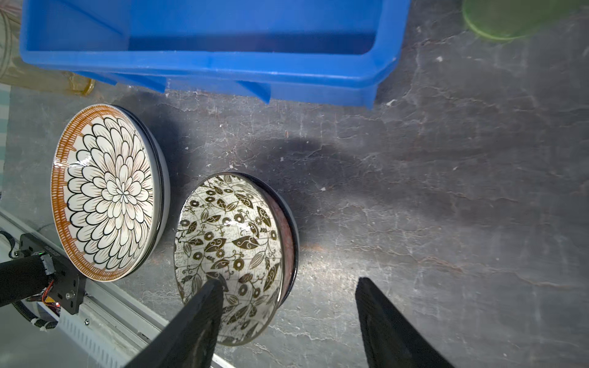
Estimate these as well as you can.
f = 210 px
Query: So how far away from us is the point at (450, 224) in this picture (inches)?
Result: 6.7 in
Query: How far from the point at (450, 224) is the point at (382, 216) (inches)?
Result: 2.0 in
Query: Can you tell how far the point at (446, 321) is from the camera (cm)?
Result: 17.1 cm
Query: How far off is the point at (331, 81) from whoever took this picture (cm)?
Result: 10.8 cm
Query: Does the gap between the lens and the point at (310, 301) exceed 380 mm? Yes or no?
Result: No
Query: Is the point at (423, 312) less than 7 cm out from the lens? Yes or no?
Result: No
